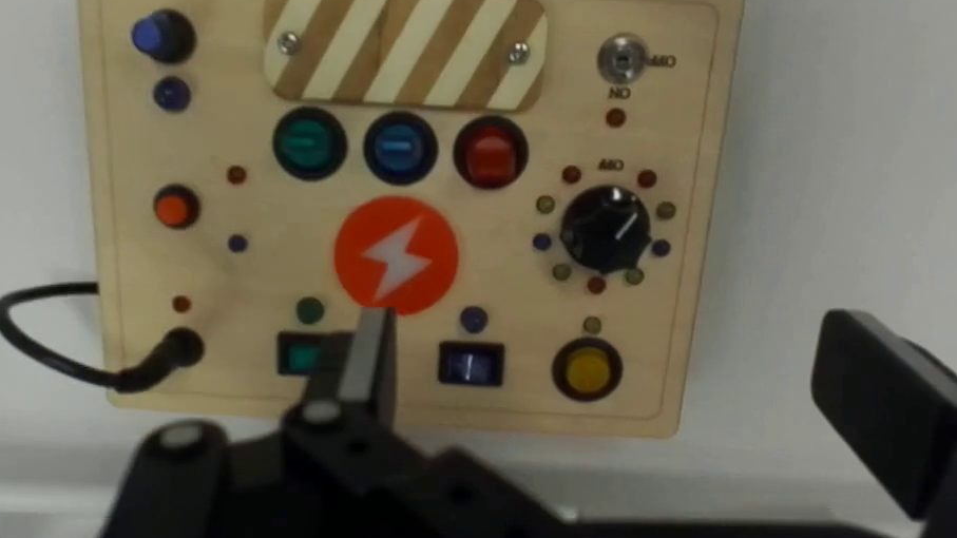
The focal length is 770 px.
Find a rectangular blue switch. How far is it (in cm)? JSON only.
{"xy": [472, 364], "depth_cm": 24.9}
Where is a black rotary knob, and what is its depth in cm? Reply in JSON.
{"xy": [607, 230], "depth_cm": 22.2}
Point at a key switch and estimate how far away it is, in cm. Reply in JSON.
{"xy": [624, 58], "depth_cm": 22.3}
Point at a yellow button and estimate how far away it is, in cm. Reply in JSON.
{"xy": [588, 371], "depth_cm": 24.6}
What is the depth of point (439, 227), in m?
0.24
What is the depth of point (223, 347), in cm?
25.6
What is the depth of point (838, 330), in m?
0.15
